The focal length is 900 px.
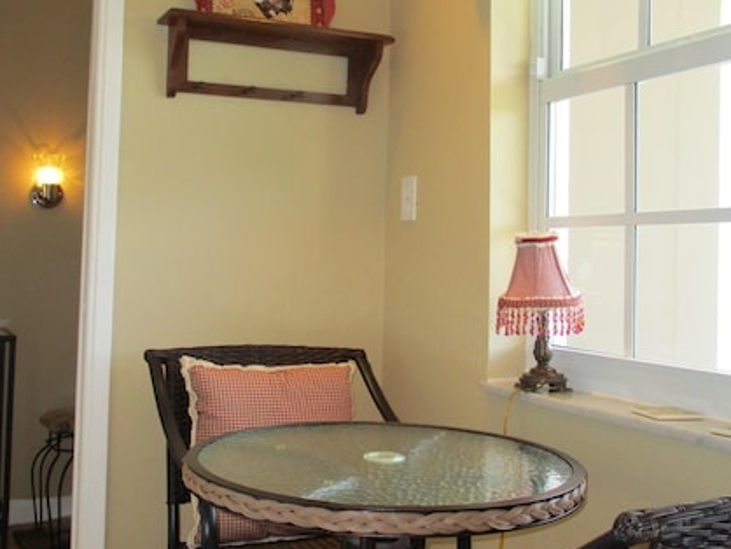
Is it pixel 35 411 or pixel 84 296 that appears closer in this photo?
pixel 84 296

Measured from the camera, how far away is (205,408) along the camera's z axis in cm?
207

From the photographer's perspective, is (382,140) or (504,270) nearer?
(504,270)

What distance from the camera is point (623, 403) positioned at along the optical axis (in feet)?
6.32

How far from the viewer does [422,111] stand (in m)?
2.51

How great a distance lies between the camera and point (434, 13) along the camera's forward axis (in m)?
2.46

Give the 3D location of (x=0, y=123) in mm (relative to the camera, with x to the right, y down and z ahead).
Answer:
(-1587, -658, 3862)

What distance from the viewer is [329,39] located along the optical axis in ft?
8.19

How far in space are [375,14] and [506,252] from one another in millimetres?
920

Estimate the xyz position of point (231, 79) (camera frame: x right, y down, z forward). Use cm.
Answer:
(-38, -55, 250)

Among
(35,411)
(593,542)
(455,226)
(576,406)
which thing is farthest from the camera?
(35,411)

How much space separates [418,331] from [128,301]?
79 cm

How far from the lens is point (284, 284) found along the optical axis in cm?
259

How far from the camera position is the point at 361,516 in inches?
49.1

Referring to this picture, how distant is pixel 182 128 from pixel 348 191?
0.53 meters

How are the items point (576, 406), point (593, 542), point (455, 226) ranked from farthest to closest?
point (455, 226)
point (576, 406)
point (593, 542)

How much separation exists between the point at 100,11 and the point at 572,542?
5.72ft

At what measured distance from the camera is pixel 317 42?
2.53 m

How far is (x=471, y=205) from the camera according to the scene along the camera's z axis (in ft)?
7.48

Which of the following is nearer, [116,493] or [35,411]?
[116,493]

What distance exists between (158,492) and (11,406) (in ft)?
5.07

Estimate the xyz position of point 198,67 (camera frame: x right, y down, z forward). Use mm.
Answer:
(-461, -571, 2449)

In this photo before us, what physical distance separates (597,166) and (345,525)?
45.8 inches
